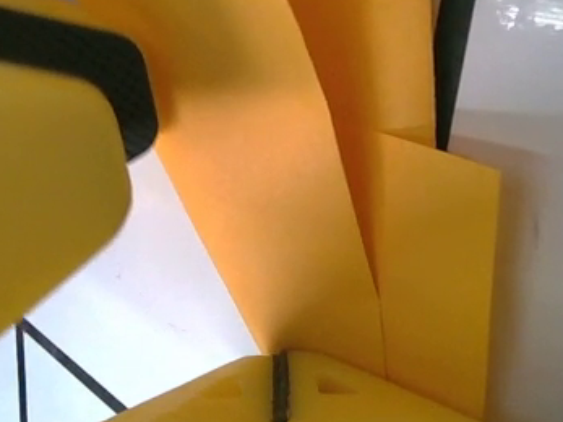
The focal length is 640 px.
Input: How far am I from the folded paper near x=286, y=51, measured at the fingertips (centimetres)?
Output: Approximately 5.0 centimeters.
